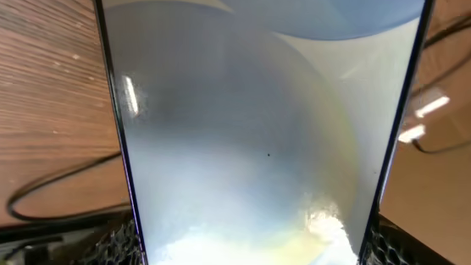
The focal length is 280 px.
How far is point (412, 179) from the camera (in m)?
0.822
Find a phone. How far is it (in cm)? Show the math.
Location: (257, 145)
Edge pixels: (118, 127), (400, 127)
Span in pixels = 400 - 118 = 282 px
Actual span: about 7.8 cm
Distance from the camera = focal length * actual span / span in pixels = 280 * 7.8 / 282 = 7.7 cm
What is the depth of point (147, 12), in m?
0.065
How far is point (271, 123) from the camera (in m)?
0.075
